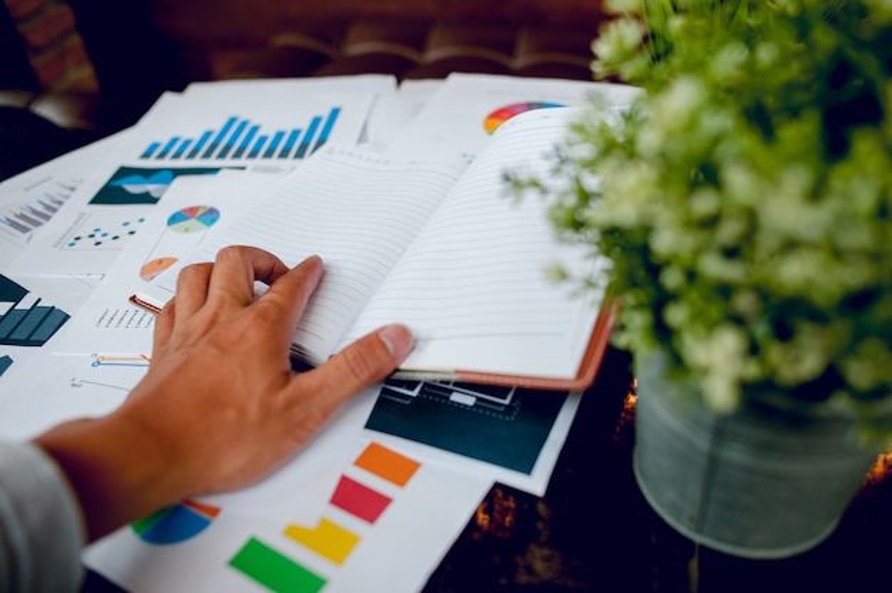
The camera is separated from the open notebook at column 433, row 258 by 648 millimetres.
Seen from the camera, of point column 56, row 307 and point column 503, row 271 the further one is point column 56, row 307.
From where the picture was taken, point column 882, row 355 is about 432 millimetres away.
The depth at point column 227, row 378 is 582 millimetres.
The segment joining point column 503, row 271 and the open notebook at column 433, row 258 has a length of 53 millimetres.
The direct distance between point column 227, row 378 and point column 882, row 355 works out to 338 millimetres.
